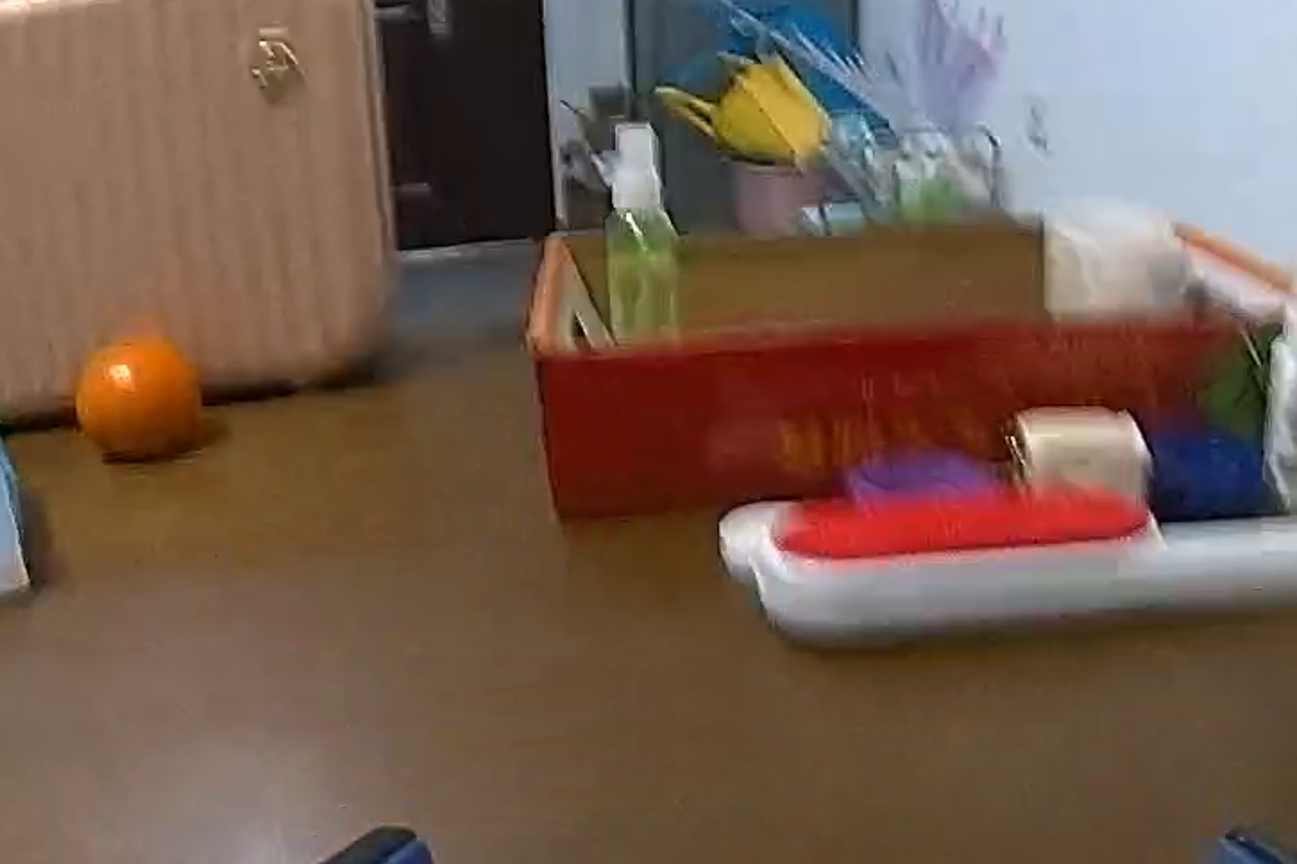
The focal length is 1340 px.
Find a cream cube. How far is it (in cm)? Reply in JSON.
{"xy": [1081, 449], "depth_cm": 46.4}
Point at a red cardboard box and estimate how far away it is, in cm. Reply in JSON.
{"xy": [870, 410], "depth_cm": 50.4}
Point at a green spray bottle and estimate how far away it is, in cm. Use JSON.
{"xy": [641, 249], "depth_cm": 64.1}
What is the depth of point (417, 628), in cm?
42.8
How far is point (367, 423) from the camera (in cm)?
63.0
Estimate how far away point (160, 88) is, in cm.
59.3
